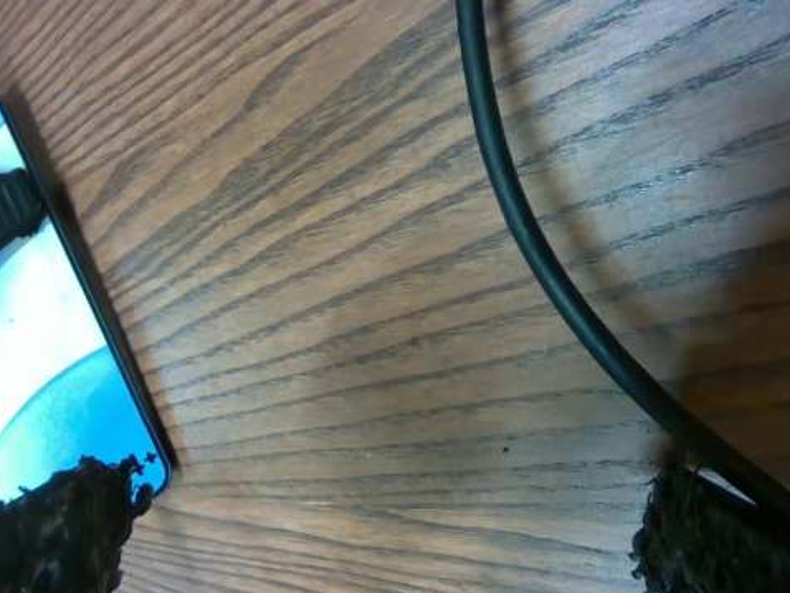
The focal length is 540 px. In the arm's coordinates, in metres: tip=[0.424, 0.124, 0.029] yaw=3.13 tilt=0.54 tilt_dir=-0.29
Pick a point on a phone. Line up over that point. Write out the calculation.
Phone: pixel (10, 395)
Where the gripper would land: (476, 401)
Gap right in the image ≈ -0.168 m
Gap up in the image ≈ -0.031 m
Image right, in the arm's axes = (cos(yaw), sin(yaw)) = (cos(3.13), sin(3.13)) = (-1.000, 0.012)
Image up, in the arm's axes = (-sin(yaw), cos(yaw)) = (-0.012, -1.000)
Move = gap right × image right + gap up × image up = -0.168 × (-1.000, 0.012) + (-0.031) × (-0.012, -1.000) = (0.168, 0.029) m
Target = tip + move = (0.424, 0.124) + (0.168, 0.029) = (0.592, 0.153) m
Length of the move = √(0.168² + 0.029²) = 0.170 m
Already lined up (within 0.02 m)? 0.170 ≥ 0.02, so no
